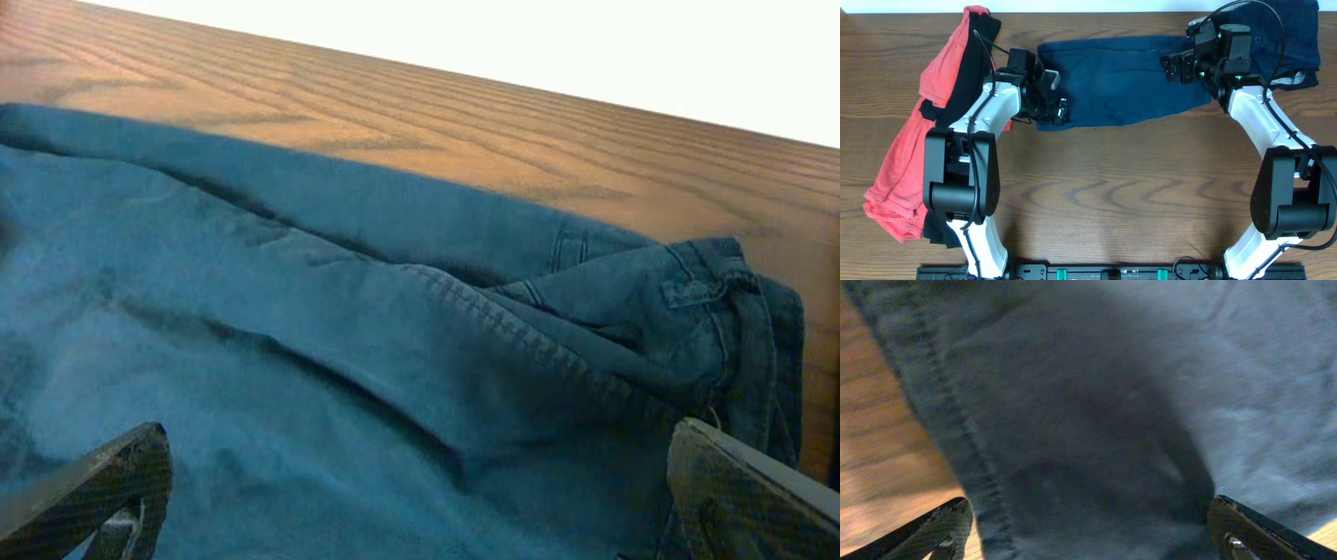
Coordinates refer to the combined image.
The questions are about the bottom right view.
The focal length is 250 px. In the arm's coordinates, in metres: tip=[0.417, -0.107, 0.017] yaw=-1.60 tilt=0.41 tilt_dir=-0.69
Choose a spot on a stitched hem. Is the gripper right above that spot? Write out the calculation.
Stitched hem: pixel (956, 435)
Where the gripper would land: (1078, 490)
Error right in the picture ≈ -0.050 m
Error up in the picture ≈ 0.026 m
Picture right, in the arm's axes = (cos(yaw), sin(yaw)) = (cos(-1.60), sin(-1.60)) = (-0.029, -1.000)
Picture up, in the arm's axes = (-sin(yaw), cos(yaw)) = (1.000, -0.029)
Move = error right · picture right + error up · picture up = -0.050 · (-0.029, -1.000) + 0.026 · (1.000, -0.029) = (0.027, 0.049) m
New position = tip + move = (0.417, -0.107) + (0.027, 0.049) = (0.444, -0.058) m
Length of the move = √(0.027² + 0.049²) = 0.056 m
Lined up (within 0.02 m)? 0.056 ≥ 0.02, so no
